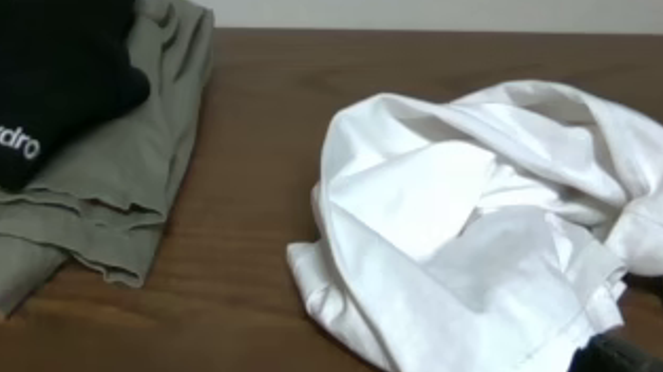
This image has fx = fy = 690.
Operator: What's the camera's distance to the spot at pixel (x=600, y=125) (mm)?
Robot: 371
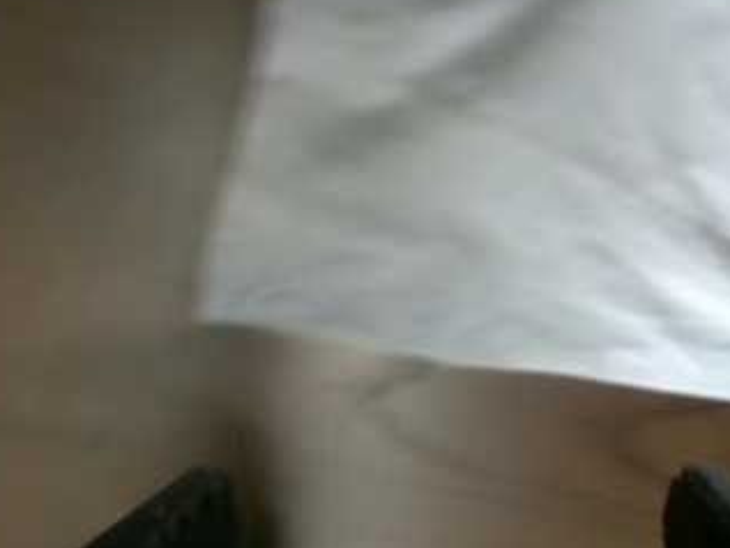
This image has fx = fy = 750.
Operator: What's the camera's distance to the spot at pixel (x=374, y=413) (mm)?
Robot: 302
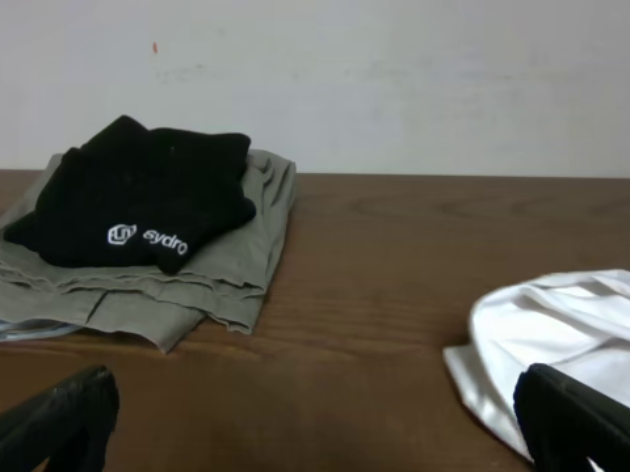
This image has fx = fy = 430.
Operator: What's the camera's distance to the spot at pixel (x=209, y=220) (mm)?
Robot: 366
